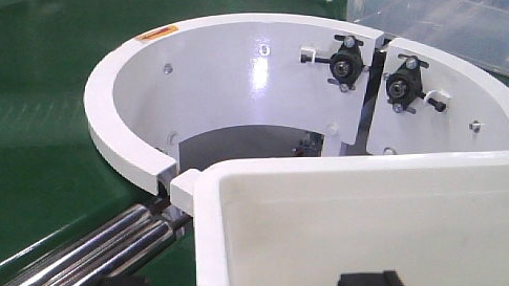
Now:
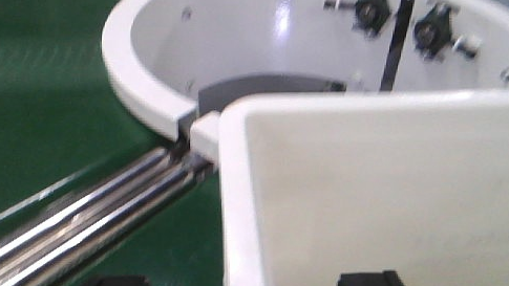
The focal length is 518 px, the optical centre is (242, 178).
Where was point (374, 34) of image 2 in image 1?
[348, 87]
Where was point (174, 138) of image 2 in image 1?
[154, 193]
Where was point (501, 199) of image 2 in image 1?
[469, 255]
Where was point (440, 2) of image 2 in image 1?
[409, 58]
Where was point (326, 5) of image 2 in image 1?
[302, 60]
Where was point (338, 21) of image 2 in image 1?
[314, 75]
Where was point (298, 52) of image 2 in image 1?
[277, 105]
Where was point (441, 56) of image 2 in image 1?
[413, 108]
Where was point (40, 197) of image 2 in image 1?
[19, 257]
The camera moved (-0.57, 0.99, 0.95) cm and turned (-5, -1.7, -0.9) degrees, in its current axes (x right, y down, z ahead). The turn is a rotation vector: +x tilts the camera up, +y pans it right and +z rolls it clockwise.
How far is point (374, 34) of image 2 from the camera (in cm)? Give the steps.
Match in image 1: (348, 87)
Lens distortion: small
Corrected for the turn = (348, 87) rotated by (5, 1.7, 0.9) degrees = (368, 41)
Disparity in y = 41 − 34 = 7 px, too small to triangulate
Depth by eye ≈ 97.5 cm
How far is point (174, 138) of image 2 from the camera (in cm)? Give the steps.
Match in image 1: (154, 193)
Lens distortion: small
Corrected for the turn = (154, 193) rotated by (5, 1.7, 0.9) degrees = (170, 147)
Disparity in y = 147 − 138 = 9 px, too small to triangulate
Depth by eye ≈ 60.3 cm
